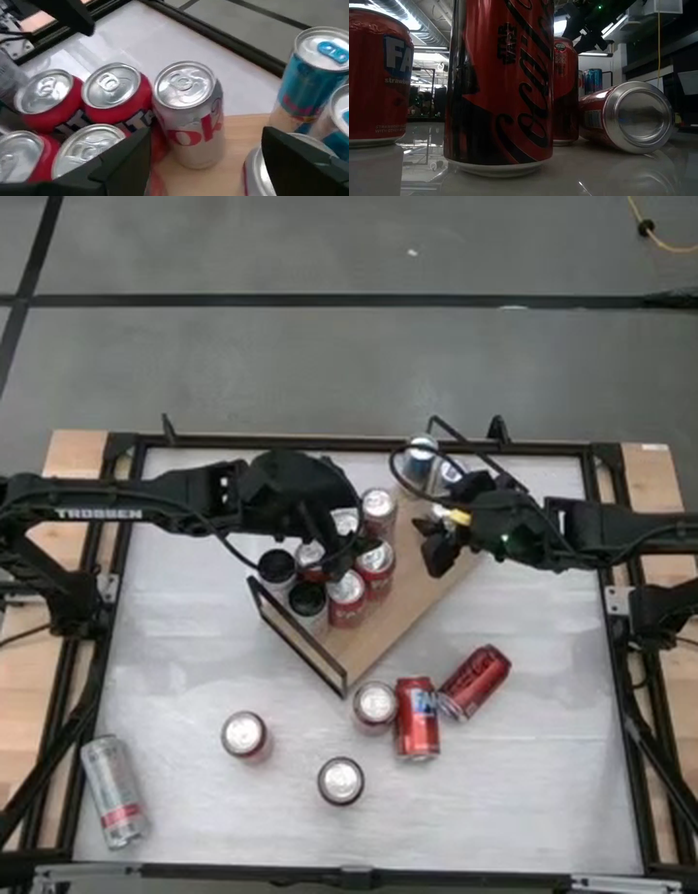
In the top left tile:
Query: The silver can seen at (189,119): still ahead of the fingertips after they advance 3cm in the direction they face? Answer yes or no.
Result: yes
Query: Could you tell me how far to the left or right the silver can seen at (189,119) is from the fingers?
Result: left by 0.8cm
